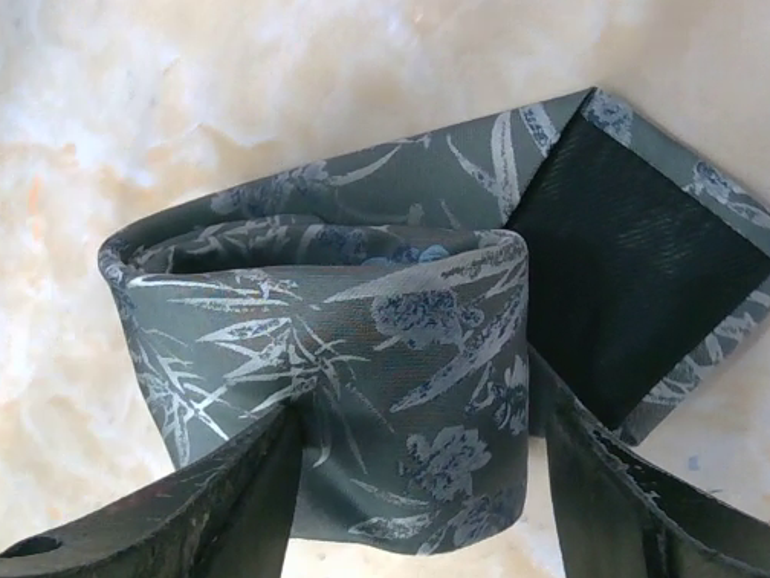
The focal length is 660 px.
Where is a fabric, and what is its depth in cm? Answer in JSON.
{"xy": [321, 289], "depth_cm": 12.2}
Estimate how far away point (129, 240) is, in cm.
15.2
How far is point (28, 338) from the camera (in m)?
0.244
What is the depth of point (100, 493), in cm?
24.9
